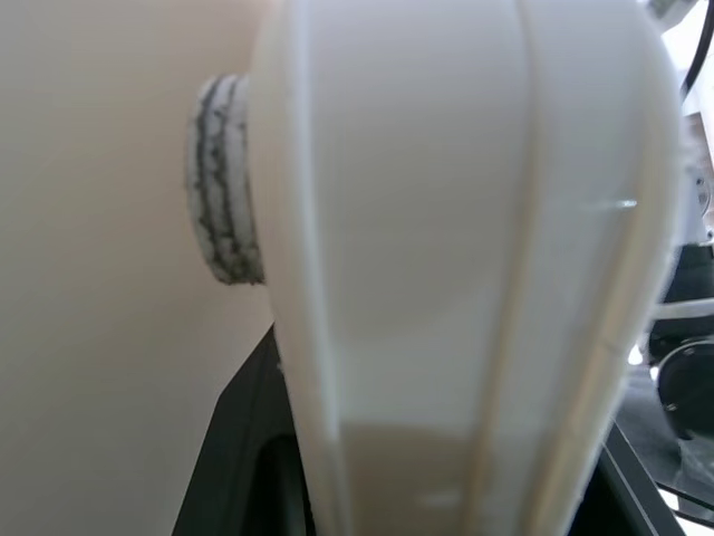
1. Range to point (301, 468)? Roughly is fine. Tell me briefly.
About 0.06 metres from the camera.
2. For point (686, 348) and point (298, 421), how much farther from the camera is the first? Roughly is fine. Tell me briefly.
Around 0.22 metres, I think.
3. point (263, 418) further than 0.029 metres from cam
yes
